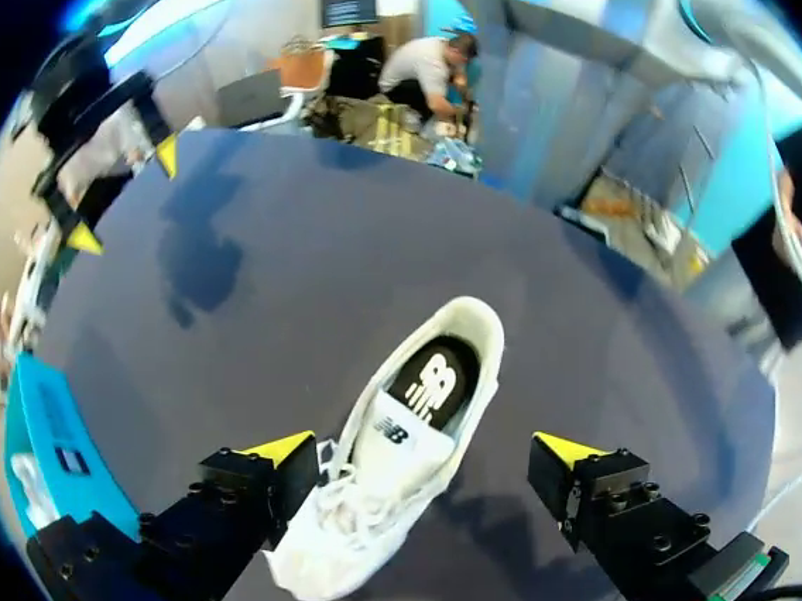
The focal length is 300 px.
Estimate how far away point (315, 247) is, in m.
0.340
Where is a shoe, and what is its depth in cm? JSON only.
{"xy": [410, 426], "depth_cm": 16.4}
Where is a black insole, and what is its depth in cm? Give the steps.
Location: (435, 384)
Endpoints: (412, 357), (470, 400)
Size in pixels = √((470 - 412)² + (400 - 357)²) = 72 px
Real size ≈ 5.0 cm
Distance from the camera = focal length × real size / size in pixels = 300 × 5.0 / 72 = 20.8 cm
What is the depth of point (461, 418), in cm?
19.0
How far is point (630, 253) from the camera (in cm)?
138.7
